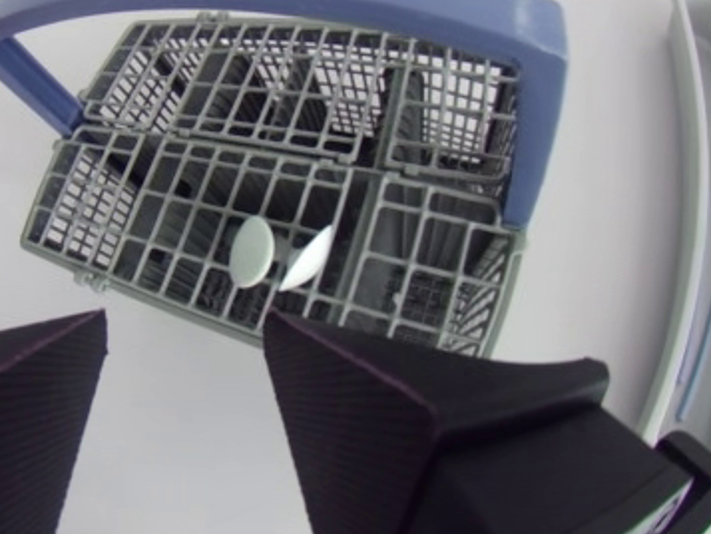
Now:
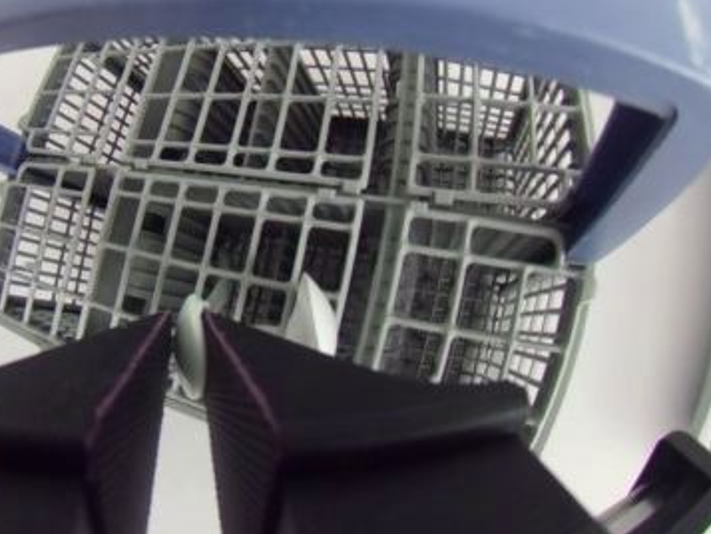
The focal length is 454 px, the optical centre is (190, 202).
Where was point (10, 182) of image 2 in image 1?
[66, 140]
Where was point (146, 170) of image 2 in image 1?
[188, 137]
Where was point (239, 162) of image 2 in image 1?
[263, 136]
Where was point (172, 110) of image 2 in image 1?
[214, 95]
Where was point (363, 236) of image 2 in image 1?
[350, 195]
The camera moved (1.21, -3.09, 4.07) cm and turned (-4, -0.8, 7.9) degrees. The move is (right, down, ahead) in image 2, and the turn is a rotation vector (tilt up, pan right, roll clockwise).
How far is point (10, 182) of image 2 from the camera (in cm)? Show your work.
Same point in image 1: (66, 140)
Lens distortion: too large to triangulate
Depth ~ 19.0 cm
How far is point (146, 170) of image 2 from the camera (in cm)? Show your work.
Same point in image 1: (188, 137)
Lens distortion: small
Without the rotation = (188, 137) rotated by (4, 0.8, -7.9) degrees = (183, 105)
Parallax in y = 105 - 170 = -65 px
Pixels from centre = 105 - 202 = -97 px
Depth = (focal length * move down - pixels from centre * move ahead) / parallax = (454 * (-3.09) - (-97) * 4.07) / (-65) = (-1402.86 - (-394.79)) / (-65) = -1008.07 / (-65) = 15.5 cm
